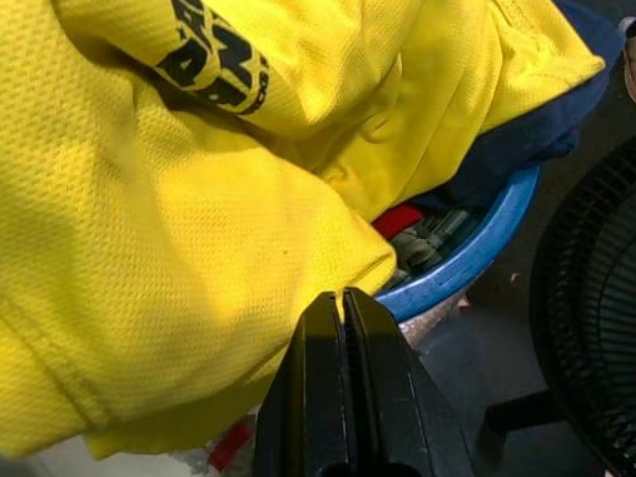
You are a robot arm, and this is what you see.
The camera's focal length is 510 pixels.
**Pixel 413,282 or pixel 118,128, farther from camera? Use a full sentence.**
Out of pixel 413,282 and pixel 118,128, the one further from the camera is pixel 413,282.

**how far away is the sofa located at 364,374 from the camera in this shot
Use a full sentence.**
There isn't a sofa in this view.

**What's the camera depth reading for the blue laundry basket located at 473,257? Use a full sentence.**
From the viewpoint of this photo, the blue laundry basket located at 473,257 is 8.6 in away.

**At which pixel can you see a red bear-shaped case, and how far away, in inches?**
I'd need a view that shows the red bear-shaped case, and this one doesn't.

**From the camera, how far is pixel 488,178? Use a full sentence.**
Pixel 488,178 has a depth from the camera of 9.6 in.

